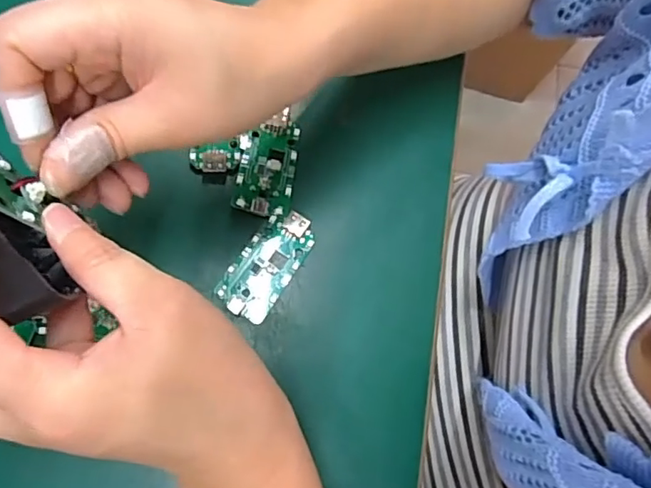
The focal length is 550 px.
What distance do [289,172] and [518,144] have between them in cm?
99.7

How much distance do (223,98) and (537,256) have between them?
0.174 meters

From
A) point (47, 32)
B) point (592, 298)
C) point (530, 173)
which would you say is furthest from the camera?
point (530, 173)

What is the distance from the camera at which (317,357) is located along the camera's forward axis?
29.4 cm

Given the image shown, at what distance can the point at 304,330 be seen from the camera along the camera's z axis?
29.7 centimetres

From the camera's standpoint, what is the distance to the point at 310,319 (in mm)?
300

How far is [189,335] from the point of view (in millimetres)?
166

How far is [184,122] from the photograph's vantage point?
7.65 inches

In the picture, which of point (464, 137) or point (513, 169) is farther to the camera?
point (464, 137)

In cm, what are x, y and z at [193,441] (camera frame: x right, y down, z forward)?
(-4.1, 6.0, 16.2)

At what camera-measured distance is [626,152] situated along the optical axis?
8.90 inches

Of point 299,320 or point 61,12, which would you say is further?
point 299,320

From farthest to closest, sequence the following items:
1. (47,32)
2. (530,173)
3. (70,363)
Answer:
(530,173)
(47,32)
(70,363)

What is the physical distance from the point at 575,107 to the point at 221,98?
7.82 inches

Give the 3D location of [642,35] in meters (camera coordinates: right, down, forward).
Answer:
(0.141, -0.093, 0.269)

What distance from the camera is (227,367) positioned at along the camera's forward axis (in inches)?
6.65

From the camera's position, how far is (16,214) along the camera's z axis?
0.549 ft

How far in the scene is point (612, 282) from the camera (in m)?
0.239

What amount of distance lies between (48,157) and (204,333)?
0.271 feet

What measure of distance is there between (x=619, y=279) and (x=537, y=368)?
5.5cm

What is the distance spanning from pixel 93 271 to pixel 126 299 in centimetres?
1.5

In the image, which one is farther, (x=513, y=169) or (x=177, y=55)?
(x=513, y=169)

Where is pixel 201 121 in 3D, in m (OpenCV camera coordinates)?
(-0.046, -0.044, 0.197)
